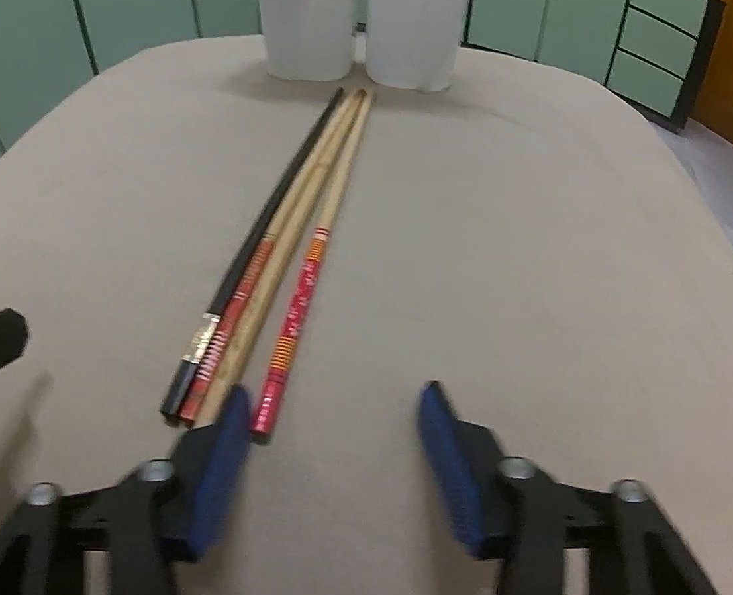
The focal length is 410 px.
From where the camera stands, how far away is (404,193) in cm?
19.0

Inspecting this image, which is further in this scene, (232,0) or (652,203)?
(232,0)

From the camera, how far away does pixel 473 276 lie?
16.0 cm

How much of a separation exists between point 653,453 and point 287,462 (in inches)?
5.05

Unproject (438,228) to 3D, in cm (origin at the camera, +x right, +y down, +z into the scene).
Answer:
(3.2, -3.0, 17.6)

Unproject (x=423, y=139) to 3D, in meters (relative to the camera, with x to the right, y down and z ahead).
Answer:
(0.034, -0.091, 0.223)

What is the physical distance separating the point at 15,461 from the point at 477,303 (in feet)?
0.611

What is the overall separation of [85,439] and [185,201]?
0.402 ft

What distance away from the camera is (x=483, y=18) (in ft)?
5.098

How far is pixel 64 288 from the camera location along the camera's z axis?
147 millimetres

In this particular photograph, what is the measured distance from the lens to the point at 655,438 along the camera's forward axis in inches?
4.57

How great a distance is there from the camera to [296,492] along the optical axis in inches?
4.21

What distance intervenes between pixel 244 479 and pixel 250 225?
0.109 metres

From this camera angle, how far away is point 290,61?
255 millimetres

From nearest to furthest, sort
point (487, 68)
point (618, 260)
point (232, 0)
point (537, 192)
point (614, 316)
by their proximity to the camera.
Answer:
1. point (614, 316)
2. point (618, 260)
3. point (537, 192)
4. point (487, 68)
5. point (232, 0)

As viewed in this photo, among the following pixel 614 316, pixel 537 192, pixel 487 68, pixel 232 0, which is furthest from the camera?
pixel 232 0

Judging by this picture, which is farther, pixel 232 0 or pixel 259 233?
pixel 232 0

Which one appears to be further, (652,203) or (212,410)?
(652,203)

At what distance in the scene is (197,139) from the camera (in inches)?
8.62

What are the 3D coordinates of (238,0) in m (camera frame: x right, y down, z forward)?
(-0.549, -1.339, 1.409)

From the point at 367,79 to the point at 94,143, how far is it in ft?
0.677

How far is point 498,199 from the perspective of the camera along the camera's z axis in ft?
0.627

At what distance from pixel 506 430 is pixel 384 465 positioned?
4.1 cm
